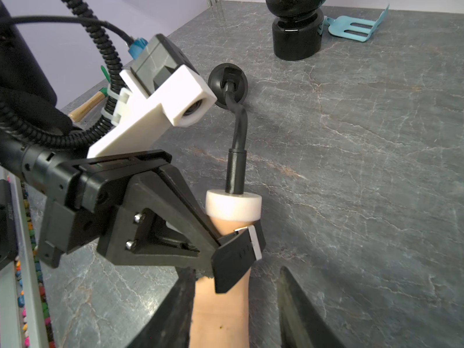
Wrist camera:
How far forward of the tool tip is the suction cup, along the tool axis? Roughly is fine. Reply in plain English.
Approx. 25 cm.
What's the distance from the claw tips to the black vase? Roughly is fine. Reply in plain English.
39 cm away.
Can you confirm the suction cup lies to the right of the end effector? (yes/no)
No.
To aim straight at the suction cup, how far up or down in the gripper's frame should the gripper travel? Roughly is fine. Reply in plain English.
Moving 8 cm up aligns it.
